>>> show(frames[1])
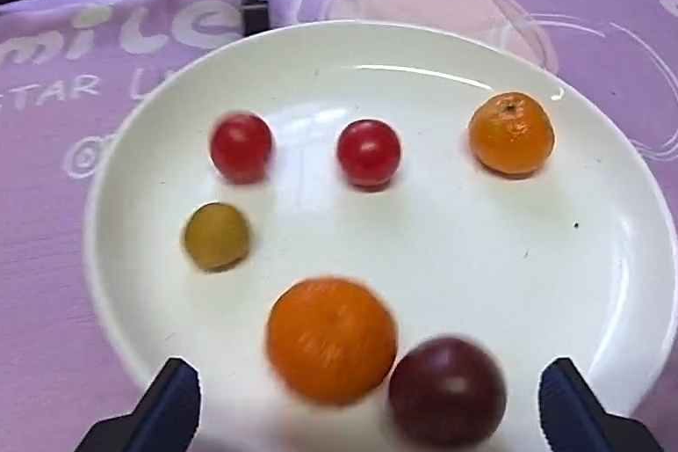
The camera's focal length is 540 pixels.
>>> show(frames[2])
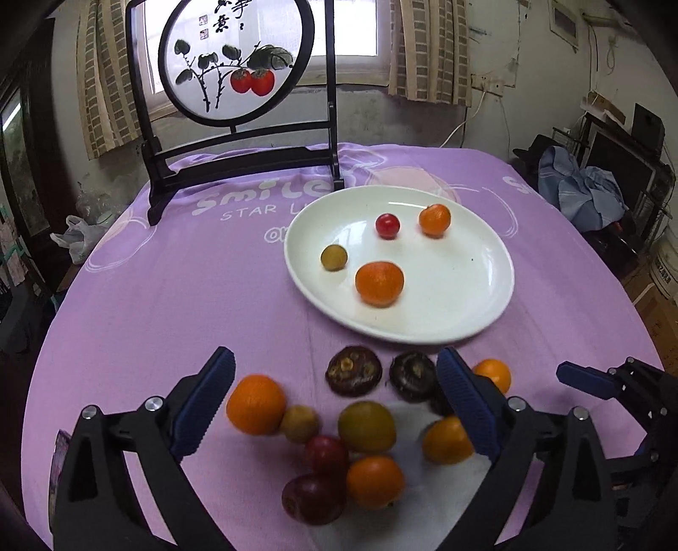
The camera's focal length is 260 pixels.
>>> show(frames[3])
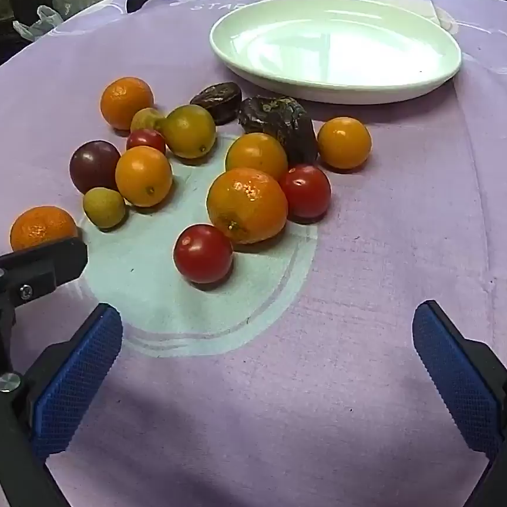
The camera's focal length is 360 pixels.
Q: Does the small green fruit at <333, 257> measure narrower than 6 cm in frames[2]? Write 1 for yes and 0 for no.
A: 1
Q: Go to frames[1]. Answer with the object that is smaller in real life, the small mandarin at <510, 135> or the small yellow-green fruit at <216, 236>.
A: The small yellow-green fruit
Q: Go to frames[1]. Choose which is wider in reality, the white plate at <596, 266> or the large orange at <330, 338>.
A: The white plate
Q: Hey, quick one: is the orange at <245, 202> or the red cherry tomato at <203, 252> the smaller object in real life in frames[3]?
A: The red cherry tomato
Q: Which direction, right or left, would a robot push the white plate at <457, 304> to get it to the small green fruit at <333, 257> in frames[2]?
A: Left
